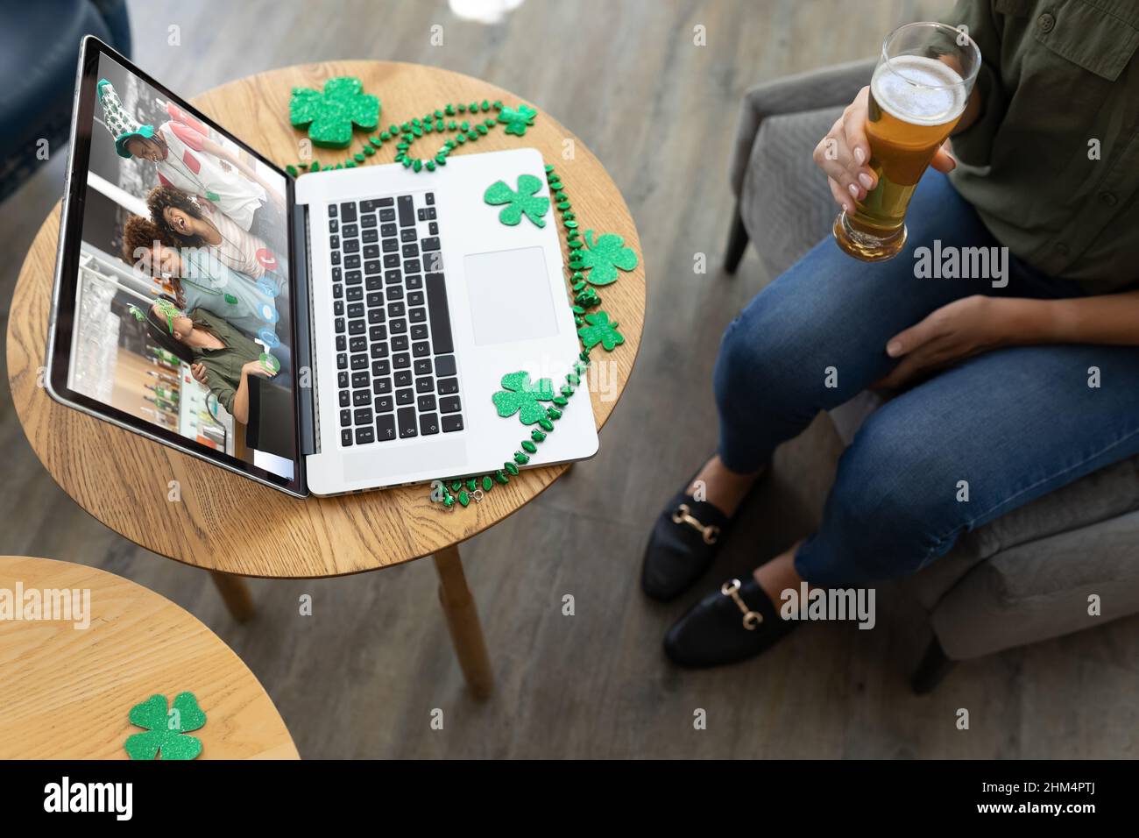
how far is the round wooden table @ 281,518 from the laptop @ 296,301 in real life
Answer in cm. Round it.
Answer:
approx 21 centimetres
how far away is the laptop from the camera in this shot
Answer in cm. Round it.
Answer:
Around 127 centimetres.
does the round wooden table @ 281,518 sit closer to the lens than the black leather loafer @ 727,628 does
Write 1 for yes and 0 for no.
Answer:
1
